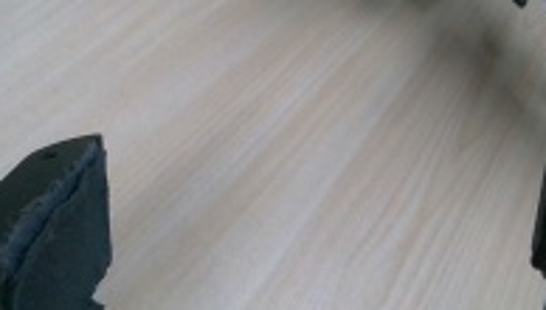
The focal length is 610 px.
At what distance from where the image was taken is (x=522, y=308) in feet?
0.827

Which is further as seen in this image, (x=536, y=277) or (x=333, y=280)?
(x=536, y=277)

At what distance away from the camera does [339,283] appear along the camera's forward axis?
0.685ft

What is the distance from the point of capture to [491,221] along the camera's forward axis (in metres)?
0.269

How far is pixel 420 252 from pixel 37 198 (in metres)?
0.184

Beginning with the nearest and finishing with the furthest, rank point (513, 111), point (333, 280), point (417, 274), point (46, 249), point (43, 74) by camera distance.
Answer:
point (46, 249)
point (43, 74)
point (333, 280)
point (417, 274)
point (513, 111)

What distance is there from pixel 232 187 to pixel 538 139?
0.195 m

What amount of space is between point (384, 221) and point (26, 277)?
17.8cm

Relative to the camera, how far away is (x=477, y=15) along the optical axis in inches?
13.86

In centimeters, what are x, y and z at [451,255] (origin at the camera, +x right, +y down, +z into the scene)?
(7.1, 4.0, 24.5)

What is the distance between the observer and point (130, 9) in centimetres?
21.8

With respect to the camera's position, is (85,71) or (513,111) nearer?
(85,71)

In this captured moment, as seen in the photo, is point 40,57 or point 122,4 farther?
point 122,4

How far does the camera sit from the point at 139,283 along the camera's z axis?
0.172 metres

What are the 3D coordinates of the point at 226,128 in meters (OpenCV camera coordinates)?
(-0.016, -0.009, 0.215)

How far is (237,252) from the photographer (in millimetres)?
194

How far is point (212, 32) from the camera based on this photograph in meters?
0.234

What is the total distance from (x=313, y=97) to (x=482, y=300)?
0.104 meters

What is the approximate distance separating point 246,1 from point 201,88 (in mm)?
55

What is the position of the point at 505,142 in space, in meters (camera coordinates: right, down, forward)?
(0.115, -0.006, 0.304)

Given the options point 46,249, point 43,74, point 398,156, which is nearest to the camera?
point 46,249

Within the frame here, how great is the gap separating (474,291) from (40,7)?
0.627 ft

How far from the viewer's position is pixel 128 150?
19.1 centimetres
